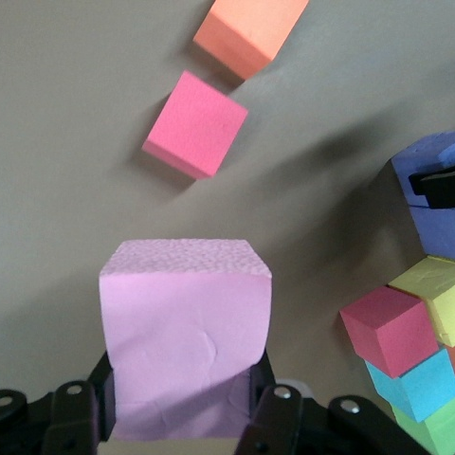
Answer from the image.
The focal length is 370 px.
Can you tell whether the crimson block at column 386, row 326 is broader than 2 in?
yes
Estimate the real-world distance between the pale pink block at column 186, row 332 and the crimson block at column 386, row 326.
About 11.5 in.
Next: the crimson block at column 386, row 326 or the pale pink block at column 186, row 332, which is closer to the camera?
The pale pink block, by the look of it.
